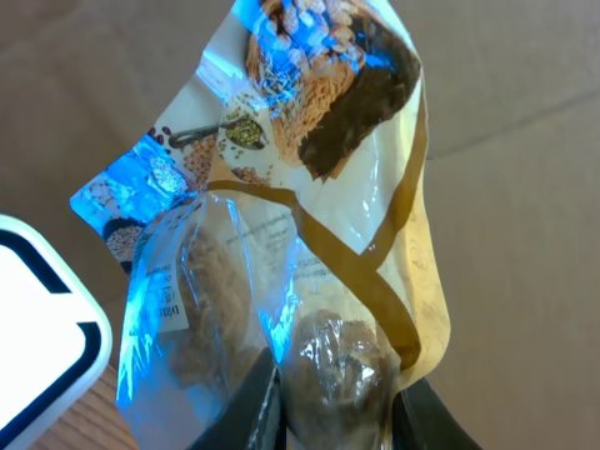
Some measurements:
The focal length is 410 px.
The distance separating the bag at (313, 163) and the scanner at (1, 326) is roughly 5.9 inches.
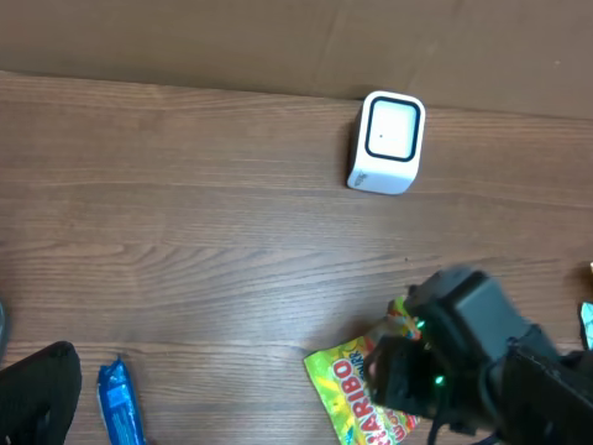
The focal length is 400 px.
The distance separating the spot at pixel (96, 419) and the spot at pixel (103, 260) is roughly 7.4 inches.
